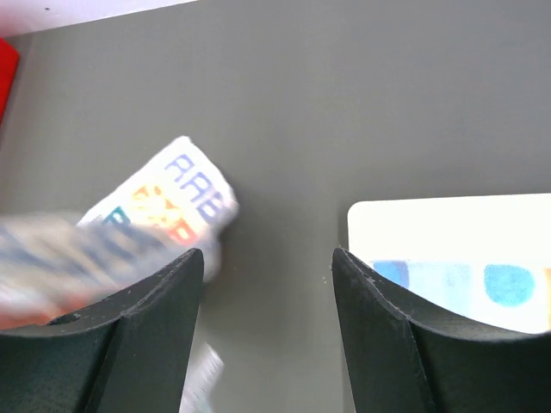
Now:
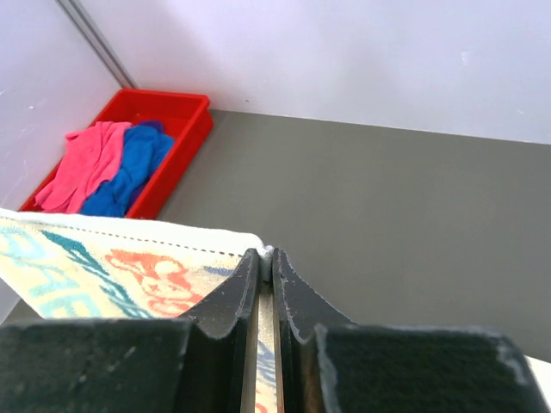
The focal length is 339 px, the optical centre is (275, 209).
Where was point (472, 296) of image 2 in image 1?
[358, 156]
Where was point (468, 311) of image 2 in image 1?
[357, 173]
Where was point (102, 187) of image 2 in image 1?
out of view
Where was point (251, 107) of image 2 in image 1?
[58, 17]
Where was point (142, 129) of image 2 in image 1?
out of view
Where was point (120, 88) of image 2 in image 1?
out of view
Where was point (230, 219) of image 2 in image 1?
[72, 165]
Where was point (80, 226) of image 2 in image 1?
out of view
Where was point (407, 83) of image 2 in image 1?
out of view
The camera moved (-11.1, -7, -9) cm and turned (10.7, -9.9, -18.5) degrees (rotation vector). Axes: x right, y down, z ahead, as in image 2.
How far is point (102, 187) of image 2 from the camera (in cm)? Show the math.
Match in image 1: out of view, so can't triangulate
Depth ≈ 75.2 cm
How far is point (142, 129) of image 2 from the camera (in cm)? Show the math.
Match in image 1: out of view, so can't triangulate
Depth ≈ 81.6 cm
